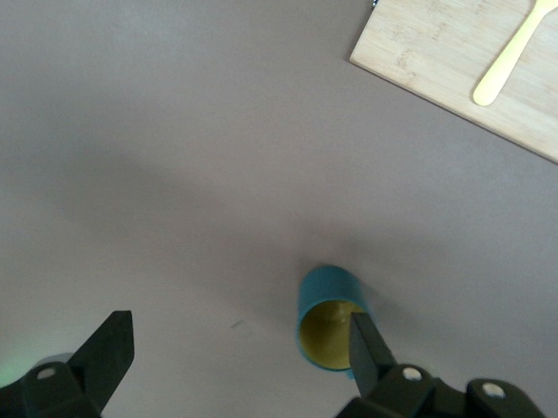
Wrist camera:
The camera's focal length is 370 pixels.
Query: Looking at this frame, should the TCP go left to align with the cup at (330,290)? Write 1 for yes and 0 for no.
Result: 0
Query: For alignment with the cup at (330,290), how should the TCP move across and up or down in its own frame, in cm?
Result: Right: 8.0 centimetres, then down: 6.1 centimetres.
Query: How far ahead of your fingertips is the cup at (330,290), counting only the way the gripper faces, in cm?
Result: 22.5 centimetres.
